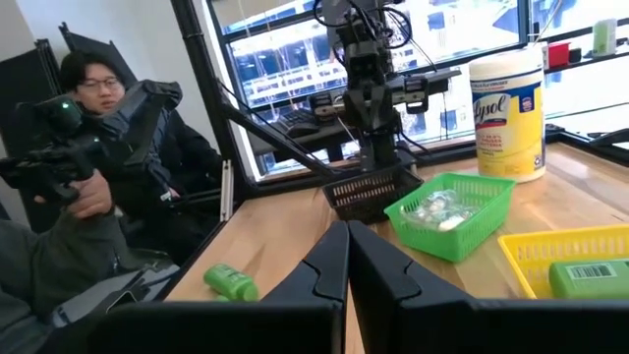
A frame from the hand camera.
If the camera pans steadily, which direction, right or left, makes the green basket at 484,192 drop out of view soonest?
1. right
2. left
Answer:
2.
Relative to the green basket at 484,192, is steering to the left a move away from or toward it?
1. away from
2. toward
Answer:
1.
